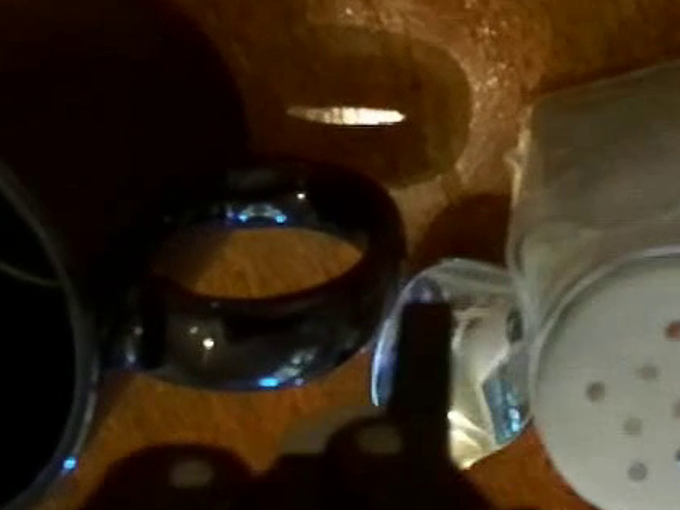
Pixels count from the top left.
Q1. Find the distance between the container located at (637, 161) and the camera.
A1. 18.5 cm

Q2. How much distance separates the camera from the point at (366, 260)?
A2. 20.6 cm

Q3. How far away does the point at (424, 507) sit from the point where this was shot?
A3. 10.8 cm

